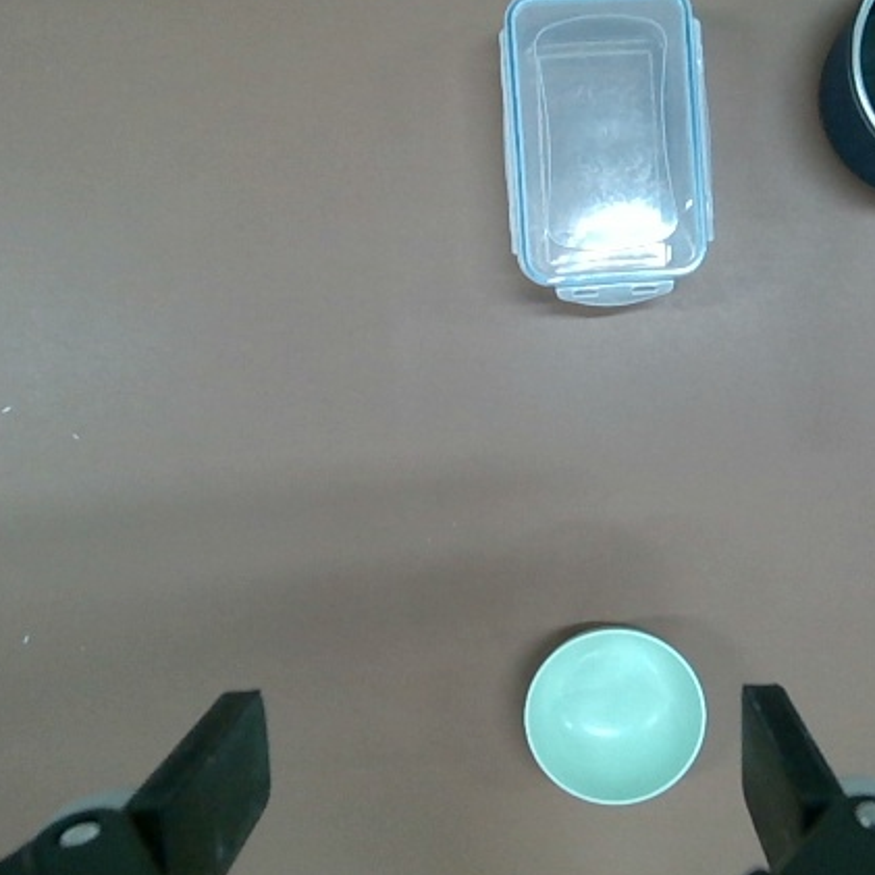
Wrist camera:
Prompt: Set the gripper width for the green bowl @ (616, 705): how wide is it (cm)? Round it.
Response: about 14 centimetres

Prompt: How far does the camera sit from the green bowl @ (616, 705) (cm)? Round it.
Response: about 64 centimetres

